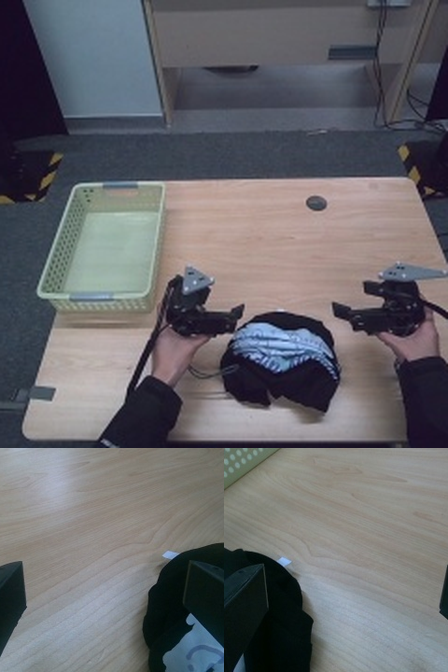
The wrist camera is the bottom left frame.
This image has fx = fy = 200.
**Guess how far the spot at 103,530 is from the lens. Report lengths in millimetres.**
The camera is 228 mm from the spot at 103,530.

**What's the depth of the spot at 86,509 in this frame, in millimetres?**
Roughly 242 mm.

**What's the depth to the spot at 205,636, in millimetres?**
Estimated at 115 mm.

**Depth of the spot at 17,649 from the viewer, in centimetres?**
About 14 cm from the camera.

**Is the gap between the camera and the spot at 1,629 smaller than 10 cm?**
Yep

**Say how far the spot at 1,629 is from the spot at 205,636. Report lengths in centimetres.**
~10 cm

